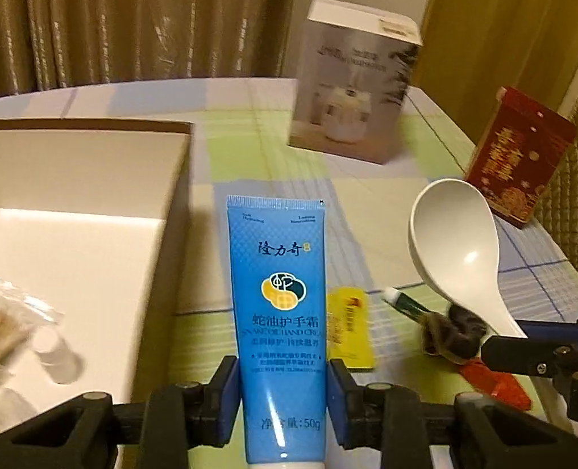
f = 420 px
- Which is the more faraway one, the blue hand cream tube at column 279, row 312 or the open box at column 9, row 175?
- The open box.
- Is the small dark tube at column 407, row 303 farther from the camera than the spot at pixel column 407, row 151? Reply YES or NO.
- NO.
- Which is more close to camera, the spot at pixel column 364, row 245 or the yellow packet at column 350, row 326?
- The yellow packet at column 350, row 326.
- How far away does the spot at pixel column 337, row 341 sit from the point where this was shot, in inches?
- 13.8 inches.
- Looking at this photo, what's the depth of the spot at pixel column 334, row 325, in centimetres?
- 36.1 centimetres.
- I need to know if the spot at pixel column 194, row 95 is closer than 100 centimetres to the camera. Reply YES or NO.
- YES.
